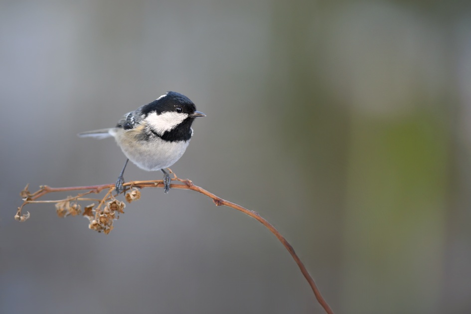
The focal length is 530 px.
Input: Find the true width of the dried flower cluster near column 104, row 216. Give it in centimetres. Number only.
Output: 2.4
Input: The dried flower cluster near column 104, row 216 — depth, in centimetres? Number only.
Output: 29.4
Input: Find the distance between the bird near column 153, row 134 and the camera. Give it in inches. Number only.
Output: 15.7
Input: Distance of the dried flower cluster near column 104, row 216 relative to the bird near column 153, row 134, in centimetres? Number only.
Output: 11.6
